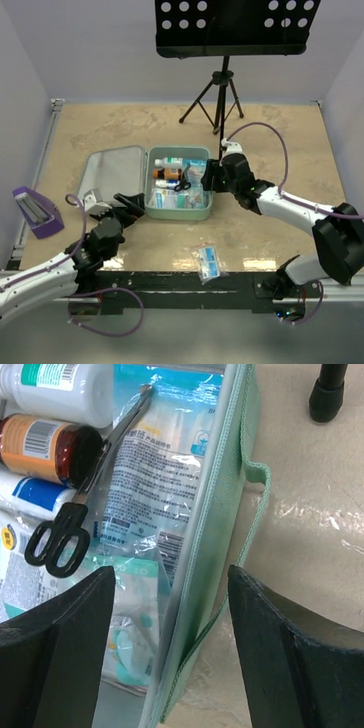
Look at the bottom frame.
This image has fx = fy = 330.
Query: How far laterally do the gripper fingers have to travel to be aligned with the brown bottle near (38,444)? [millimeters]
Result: Left 87 millimeters.
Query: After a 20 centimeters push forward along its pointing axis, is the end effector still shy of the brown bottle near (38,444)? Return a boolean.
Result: False
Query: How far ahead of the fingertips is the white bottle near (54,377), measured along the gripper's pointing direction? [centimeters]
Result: 13.0 centimeters.
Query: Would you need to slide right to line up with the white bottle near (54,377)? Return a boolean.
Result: False
